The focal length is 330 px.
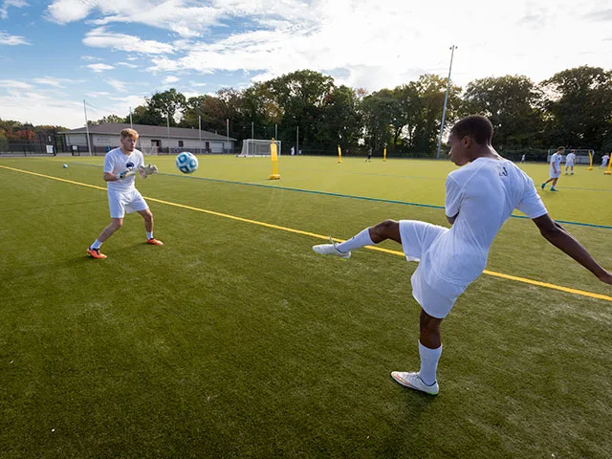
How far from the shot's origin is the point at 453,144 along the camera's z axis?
7.56ft

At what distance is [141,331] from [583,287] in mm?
5621

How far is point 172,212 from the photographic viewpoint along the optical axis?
866 cm

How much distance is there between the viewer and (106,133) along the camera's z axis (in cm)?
5166

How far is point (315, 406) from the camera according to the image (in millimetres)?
2416

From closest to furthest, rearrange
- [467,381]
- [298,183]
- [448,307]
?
1. [448,307]
2. [467,381]
3. [298,183]

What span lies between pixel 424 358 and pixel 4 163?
3481cm

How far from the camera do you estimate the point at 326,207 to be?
32.3 feet

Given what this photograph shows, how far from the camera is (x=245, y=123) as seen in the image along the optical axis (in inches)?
3017

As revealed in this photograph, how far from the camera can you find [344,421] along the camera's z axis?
2.31 m

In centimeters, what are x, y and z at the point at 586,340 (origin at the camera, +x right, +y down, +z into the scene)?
(278, 111, 341)

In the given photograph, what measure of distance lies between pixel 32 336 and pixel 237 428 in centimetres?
240

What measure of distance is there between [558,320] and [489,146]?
2701 millimetres

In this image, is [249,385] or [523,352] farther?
[523,352]

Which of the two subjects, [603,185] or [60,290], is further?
[603,185]

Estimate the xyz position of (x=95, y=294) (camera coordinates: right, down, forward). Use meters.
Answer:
(-2.67, 0.81, 4.04)

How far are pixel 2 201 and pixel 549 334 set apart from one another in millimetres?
13743

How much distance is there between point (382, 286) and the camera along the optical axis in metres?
4.52

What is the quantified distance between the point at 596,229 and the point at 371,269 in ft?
20.4

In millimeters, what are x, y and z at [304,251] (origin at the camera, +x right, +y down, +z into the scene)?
(-34, 378, 5814)

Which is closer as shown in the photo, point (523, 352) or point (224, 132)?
point (523, 352)

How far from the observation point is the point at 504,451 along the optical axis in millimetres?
2165

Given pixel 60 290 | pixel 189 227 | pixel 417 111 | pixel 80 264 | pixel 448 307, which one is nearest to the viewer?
pixel 448 307
